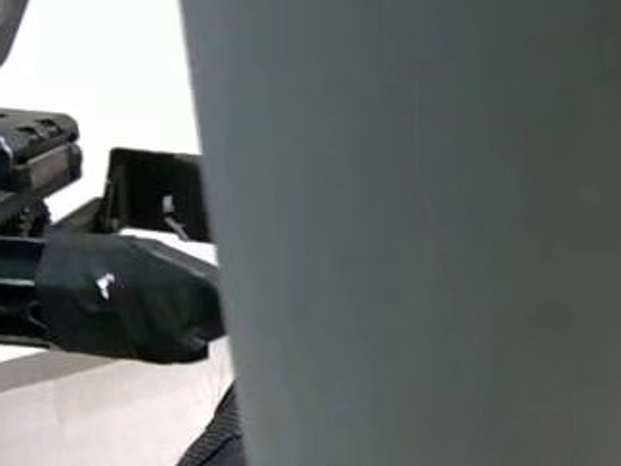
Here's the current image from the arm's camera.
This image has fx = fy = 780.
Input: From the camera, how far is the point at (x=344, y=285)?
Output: 4.9 cm.
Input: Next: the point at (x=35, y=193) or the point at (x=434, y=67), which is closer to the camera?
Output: The point at (x=434, y=67).
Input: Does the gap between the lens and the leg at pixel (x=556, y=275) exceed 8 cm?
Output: No.
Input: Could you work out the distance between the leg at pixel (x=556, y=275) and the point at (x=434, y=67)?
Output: 1.4 cm.
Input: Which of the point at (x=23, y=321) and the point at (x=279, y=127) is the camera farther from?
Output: The point at (x=23, y=321).
